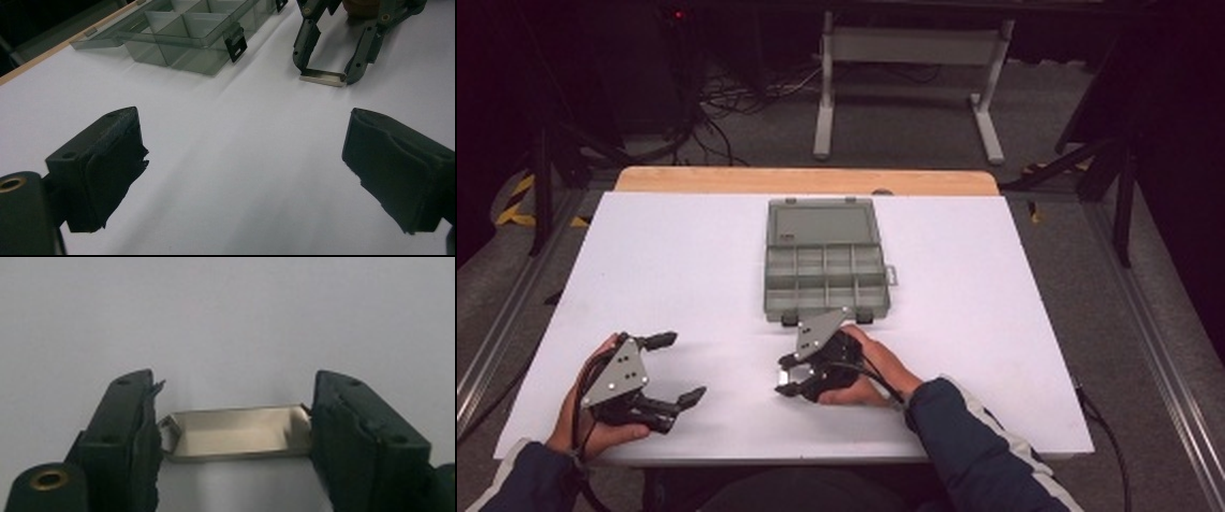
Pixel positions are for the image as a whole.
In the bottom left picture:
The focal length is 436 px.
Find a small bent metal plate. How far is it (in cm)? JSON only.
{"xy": [234, 433], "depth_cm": 10.9}
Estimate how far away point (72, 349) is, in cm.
12.6
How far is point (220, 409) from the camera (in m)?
0.113
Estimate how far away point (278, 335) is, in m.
0.129
